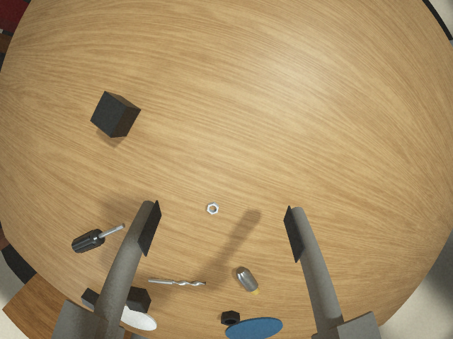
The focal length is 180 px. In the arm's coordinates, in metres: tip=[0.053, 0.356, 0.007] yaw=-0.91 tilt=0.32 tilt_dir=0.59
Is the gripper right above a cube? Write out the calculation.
Cube: at (115, 115)
Where the gripper would land: (222, 191)
Offset right in the image: about -0.087 m
Offset up in the image: about 0.066 m
Image right, in the arm's axes = (cos(yaw), sin(yaw)) = (cos(-0.91), sin(-0.91)) = (0.614, -0.790)
Image up, in the arm's axes = (-sin(yaw), cos(yaw)) = (0.790, 0.614)
Move = offset right * image right + offset up * image up = -0.087 * (0.614, -0.790) + 0.066 * (0.790, 0.614) = (-0.001, 0.109) m
Goal = tip + move = (0.053, 0.356) + (-0.001, 0.109) = (0.052, 0.465) m
Length of the move = sqrt((-0.001)^2 + 0.109^2) = 0.109 m
Lined up (within 0.02 m)? 0.109 >= 0.02, so no
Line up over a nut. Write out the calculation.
Nut: at (211, 210)
Where the gripper would land: (222, 191)
Offset right in the image: about -0.010 m
Offset up in the image: about -0.019 m
Image right, in the arm's axes = (cos(yaw), sin(yaw)) = (cos(-0.91), sin(-0.91)) = (0.614, -0.790)
Image up, in the arm's axes = (-sin(yaw), cos(yaw)) = (0.790, 0.614)
Move = offset right * image right + offset up * image up = -0.010 * (0.614, -0.790) + (-0.019) * (0.790, 0.614) = (-0.021, -0.004) m
Goal = tip + move = (0.053, 0.356) + (-0.021, -0.004) = (0.032, 0.352) m
Length of the move = sqrt((-0.021)^2 + (-0.004)^2) = 0.021 m
Lined up before moving (within 0.02 m)? 0.021 >= 0.02, so no
